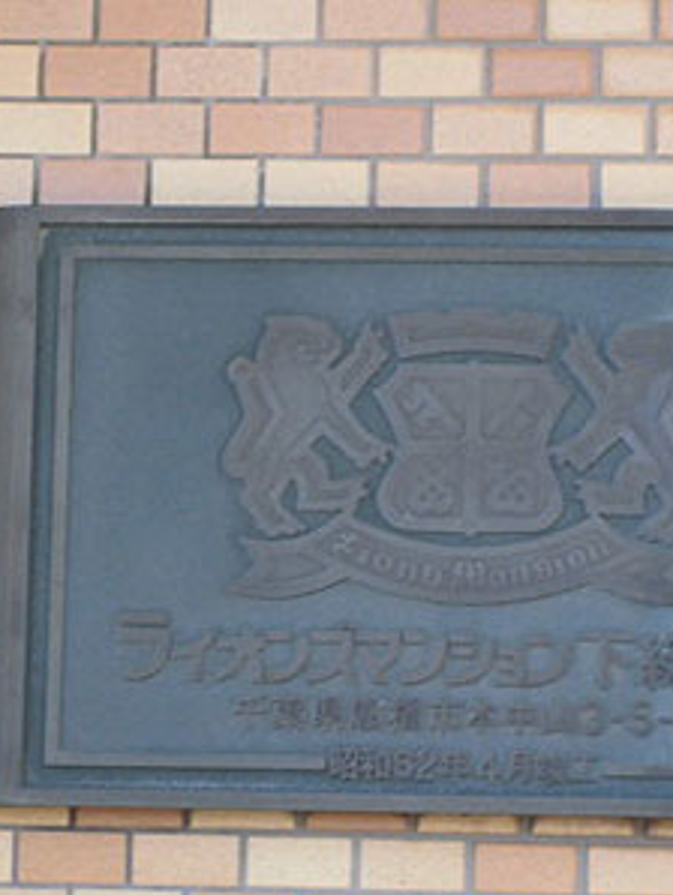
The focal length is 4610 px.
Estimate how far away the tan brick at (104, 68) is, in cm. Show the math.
Edge pixels: (44, 70), (153, 70)
Real span ≈ 9.8 cm
Apparent span = 153 − 44 = 109 px
Depth = focal length × real span / apparent span = 4610 × 9.8 / 109 = 414.5 cm
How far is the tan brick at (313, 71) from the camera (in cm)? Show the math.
Edge pixels: (268, 71), (372, 71)
Real span ≈ 9.3 cm
Apparent span = 372 − 268 = 104 px
Depth = focal length × real span / apparent span = 4610 × 9.3 / 104 = 412.2 cm
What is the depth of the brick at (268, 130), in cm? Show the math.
Edge pixels: (210, 130), (314, 130)
Real span ≈ 9.3 cm
Apparent span = 314 − 210 = 104 px
Depth = focal length × real span / apparent span = 4610 × 9.3 / 104 = 412.2 cm
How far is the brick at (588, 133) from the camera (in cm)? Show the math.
Edge pixels: (542, 130), (645, 130)
Real span ≈ 9.1 cm
Apparent span = 645 − 542 = 103 px
Depth = focal length × real span / apparent span = 4610 × 9.1 / 103 = 407.3 cm
